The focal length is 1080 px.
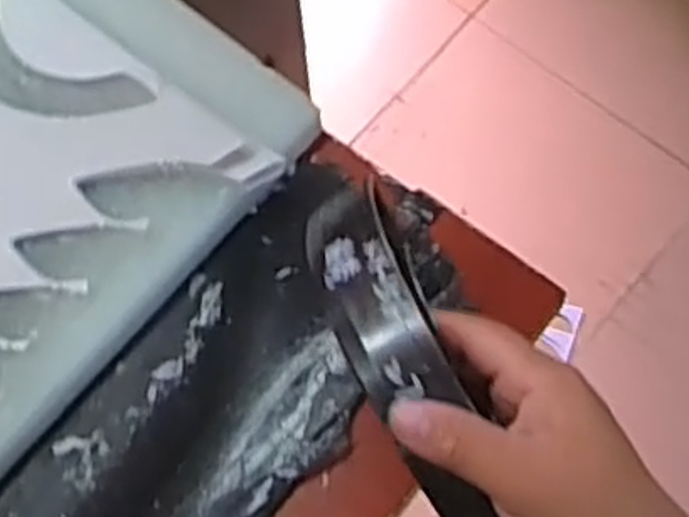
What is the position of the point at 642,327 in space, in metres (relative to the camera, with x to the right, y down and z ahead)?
(0.478, 0.112, 1.742)

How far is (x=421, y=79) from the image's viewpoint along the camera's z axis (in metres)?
1.854

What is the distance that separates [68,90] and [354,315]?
31.6cm

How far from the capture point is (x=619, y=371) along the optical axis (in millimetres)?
1770

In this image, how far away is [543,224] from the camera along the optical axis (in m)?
1.806

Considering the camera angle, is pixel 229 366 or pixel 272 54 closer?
pixel 229 366

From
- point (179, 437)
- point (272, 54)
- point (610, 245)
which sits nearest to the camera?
point (179, 437)

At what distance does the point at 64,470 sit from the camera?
620 mm

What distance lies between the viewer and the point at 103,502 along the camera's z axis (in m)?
0.605

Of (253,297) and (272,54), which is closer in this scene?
(253,297)

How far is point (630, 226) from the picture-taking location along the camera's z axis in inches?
68.64

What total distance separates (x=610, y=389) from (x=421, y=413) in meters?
1.426

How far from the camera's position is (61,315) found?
614mm

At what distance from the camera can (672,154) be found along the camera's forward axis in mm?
1758

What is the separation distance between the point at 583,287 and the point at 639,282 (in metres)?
0.093

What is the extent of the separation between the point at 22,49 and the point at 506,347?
15.48 inches

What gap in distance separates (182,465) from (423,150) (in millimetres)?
1278

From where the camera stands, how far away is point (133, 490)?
60.3 centimetres

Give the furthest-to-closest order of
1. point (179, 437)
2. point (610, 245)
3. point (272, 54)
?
point (610, 245)
point (272, 54)
point (179, 437)

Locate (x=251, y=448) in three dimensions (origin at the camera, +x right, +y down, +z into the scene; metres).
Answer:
(-0.052, 0.106, 0.598)

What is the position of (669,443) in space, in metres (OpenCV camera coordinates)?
(0.519, 0.297, 1.731)

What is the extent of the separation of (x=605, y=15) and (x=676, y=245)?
45.9cm
